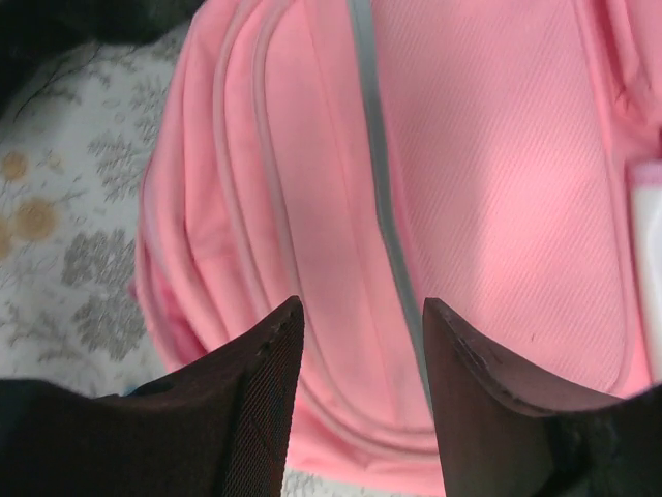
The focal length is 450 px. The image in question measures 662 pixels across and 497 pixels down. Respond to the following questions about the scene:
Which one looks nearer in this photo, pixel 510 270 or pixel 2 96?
pixel 510 270

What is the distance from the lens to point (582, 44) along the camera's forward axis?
18.4 centimetres

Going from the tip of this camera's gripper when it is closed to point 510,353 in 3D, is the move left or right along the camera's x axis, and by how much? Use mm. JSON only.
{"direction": "right", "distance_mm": 28}

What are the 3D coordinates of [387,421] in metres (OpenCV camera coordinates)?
(0.027, 0.083, 0.210)

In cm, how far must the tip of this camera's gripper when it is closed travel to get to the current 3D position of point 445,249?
6.4

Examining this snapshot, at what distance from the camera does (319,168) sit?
0.656 ft

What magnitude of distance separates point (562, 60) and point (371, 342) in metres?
0.149

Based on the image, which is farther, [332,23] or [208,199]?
[208,199]

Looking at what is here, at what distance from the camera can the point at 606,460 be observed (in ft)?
0.132

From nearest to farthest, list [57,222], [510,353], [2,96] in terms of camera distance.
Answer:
[510,353] < [2,96] < [57,222]

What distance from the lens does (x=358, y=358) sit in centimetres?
20.7

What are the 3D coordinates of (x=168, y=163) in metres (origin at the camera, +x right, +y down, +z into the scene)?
(-0.078, -0.041, 0.222)

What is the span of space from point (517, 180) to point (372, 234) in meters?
0.067

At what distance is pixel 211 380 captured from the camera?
0.270 feet

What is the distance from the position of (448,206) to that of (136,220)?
0.216 metres

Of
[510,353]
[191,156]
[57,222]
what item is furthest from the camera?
[57,222]

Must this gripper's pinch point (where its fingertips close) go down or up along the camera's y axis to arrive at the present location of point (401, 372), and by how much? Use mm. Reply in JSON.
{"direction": "down", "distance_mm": 37}

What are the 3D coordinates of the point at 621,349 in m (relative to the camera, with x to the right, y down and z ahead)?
(0.130, 0.045, 0.188)

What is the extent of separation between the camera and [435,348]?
11.9cm

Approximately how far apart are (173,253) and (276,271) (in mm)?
50

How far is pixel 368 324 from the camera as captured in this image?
0.674 ft

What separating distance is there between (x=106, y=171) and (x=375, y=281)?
0.214m

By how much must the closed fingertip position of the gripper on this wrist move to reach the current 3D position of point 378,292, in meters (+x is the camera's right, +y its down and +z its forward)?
(0.010, 0.000, 0.053)

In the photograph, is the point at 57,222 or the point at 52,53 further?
the point at 57,222

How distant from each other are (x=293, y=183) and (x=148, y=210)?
0.245ft

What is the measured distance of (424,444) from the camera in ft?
0.747

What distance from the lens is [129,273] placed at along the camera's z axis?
0.314 m
